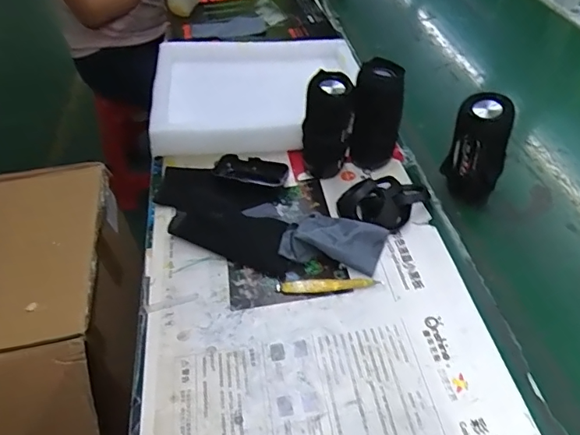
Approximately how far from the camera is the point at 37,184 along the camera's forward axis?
2.825ft

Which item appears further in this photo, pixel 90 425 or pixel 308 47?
pixel 308 47

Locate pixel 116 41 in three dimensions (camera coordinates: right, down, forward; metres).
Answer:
(-0.514, -0.521, 1.428)

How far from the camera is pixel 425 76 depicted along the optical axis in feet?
3.16

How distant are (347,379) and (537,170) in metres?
0.44

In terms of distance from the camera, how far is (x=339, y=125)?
66.1cm

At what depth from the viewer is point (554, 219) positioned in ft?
2.09

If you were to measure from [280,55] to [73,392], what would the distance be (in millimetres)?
665

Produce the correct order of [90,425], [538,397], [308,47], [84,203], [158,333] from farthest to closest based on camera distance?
[308,47] → [84,203] → [90,425] → [158,333] → [538,397]

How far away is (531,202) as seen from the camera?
0.65 m

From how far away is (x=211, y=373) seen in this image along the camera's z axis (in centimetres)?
50.3

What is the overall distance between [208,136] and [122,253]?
26.2cm

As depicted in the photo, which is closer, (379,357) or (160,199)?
(379,357)

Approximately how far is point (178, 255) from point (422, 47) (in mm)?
717

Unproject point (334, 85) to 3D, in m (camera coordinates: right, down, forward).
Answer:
(0.058, -0.171, 0.622)

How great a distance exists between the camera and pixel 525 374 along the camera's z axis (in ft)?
1.57

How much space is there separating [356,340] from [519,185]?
1.085ft

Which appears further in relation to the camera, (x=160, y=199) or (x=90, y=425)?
(x=160, y=199)

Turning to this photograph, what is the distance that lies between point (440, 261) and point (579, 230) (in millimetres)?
200

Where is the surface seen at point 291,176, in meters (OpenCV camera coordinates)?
(0.002, -0.059, 0.699)

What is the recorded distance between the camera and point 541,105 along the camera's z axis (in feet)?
4.22

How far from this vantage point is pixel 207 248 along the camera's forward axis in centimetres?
63.6

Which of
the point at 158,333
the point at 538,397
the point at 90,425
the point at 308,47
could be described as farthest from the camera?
the point at 308,47
